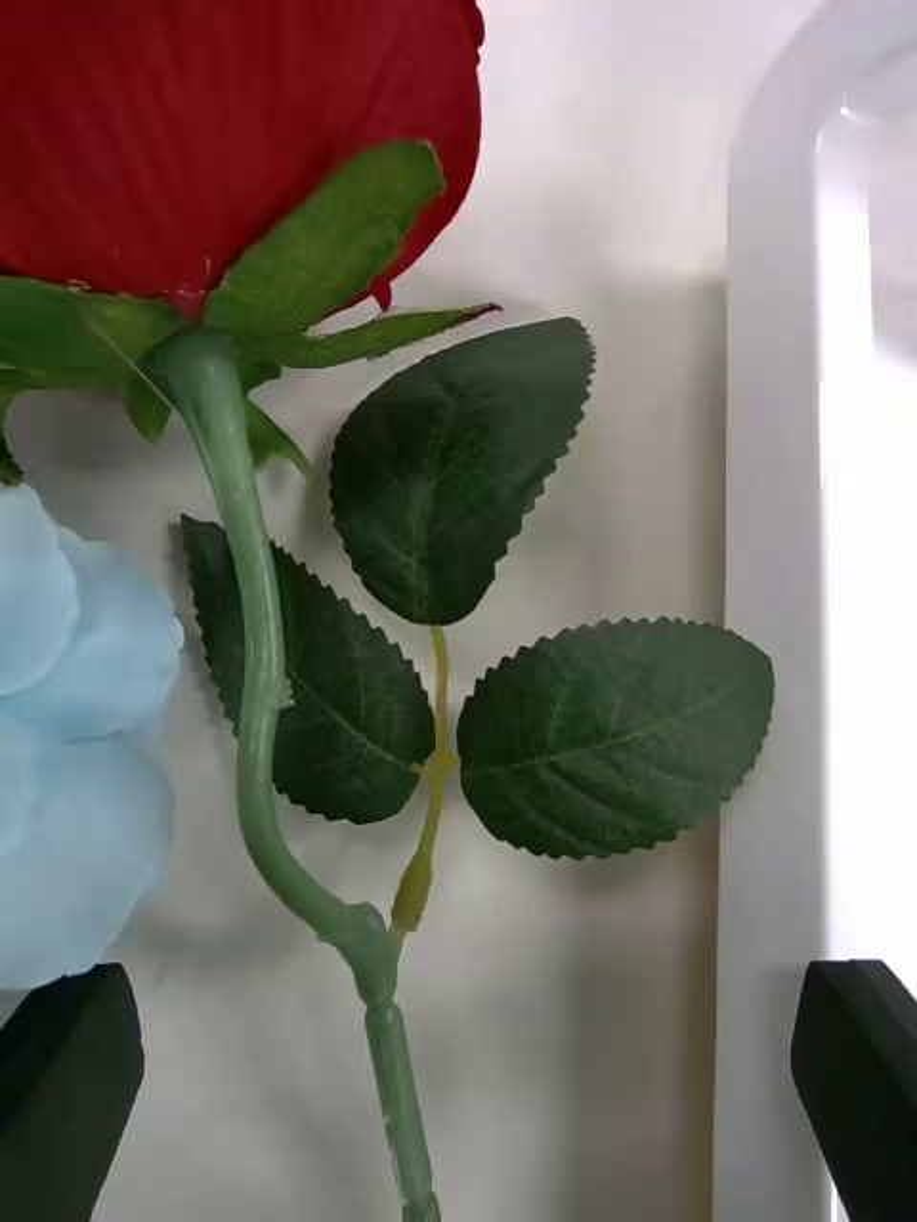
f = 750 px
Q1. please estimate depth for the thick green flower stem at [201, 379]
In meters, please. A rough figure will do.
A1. Maybe 0.09 m.

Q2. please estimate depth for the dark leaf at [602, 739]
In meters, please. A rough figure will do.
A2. Maybe 0.10 m.

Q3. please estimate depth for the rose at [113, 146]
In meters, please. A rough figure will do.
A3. Maybe 0.07 m.

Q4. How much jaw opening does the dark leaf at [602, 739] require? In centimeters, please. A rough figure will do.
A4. I'd estimate 3 cm.

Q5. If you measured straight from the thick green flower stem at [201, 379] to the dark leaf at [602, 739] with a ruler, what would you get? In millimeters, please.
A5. They're about 71 mm apart.

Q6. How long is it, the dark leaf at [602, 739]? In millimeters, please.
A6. Probably 45 mm.

